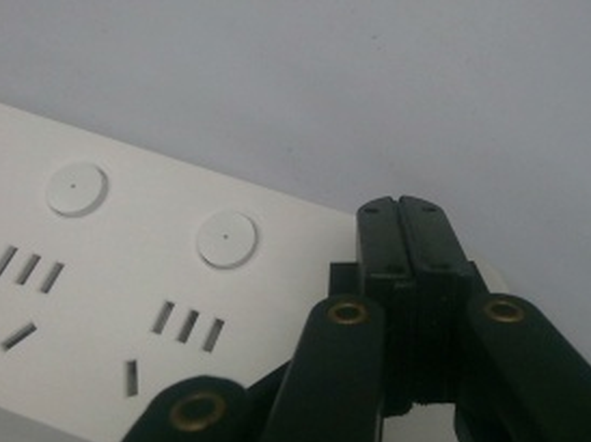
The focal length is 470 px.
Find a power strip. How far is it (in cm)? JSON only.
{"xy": [104, 272], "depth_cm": 11.0}
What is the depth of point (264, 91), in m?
0.17
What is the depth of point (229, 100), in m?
0.17
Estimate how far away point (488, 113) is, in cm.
17.1
